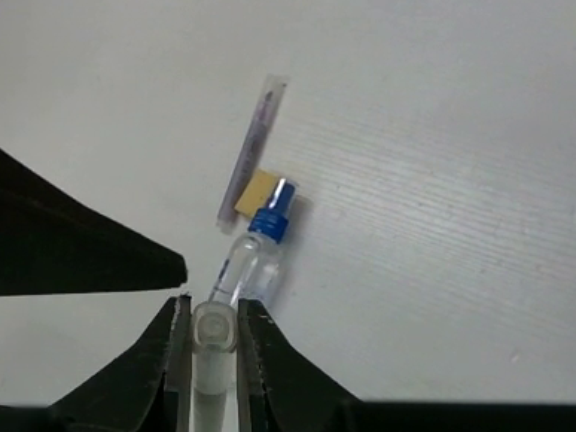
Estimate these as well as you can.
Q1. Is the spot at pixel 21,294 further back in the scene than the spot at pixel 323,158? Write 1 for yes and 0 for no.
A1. 0

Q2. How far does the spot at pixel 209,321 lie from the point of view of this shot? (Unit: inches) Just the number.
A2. 5.7

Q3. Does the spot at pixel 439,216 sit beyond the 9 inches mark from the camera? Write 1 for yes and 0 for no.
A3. 1

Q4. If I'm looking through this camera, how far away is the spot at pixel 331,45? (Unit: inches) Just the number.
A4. 17.0

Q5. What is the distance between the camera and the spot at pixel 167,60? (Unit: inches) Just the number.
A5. 19.4

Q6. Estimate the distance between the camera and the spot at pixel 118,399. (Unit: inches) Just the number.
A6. 3.1

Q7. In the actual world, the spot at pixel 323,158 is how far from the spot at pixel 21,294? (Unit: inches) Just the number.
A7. 9.9

